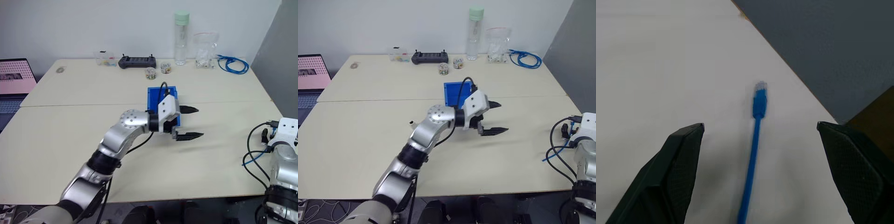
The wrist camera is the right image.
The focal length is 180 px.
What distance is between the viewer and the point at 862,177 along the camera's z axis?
65 mm

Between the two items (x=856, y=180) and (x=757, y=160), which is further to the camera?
(x=757, y=160)

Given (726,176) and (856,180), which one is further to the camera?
(726,176)

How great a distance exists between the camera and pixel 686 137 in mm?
78

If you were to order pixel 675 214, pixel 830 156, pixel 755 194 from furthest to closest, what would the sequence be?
pixel 755 194, pixel 830 156, pixel 675 214

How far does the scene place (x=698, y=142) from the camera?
95 millimetres

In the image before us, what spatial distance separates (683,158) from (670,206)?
0.058 feet

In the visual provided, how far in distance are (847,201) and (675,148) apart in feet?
0.239

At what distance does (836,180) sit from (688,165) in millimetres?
66

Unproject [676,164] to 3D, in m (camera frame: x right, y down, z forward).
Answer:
(-0.024, 0.019, 0.066)

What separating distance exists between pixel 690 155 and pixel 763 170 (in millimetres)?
69

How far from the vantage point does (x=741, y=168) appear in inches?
5.09

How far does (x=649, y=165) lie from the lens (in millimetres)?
65

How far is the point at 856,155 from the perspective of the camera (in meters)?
0.068

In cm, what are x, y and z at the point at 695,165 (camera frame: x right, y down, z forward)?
(-2.3, 2.6, 8.8)

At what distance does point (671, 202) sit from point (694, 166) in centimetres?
2.5

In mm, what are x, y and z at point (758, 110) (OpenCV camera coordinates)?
(13, -1, 157)

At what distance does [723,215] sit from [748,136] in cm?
5.9

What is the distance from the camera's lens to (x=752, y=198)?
0.121 meters

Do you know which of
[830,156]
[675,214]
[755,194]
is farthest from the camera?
[755,194]

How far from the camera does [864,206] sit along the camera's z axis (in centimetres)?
6.5

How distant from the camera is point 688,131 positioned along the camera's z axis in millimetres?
84

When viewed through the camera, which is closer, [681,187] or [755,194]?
[681,187]
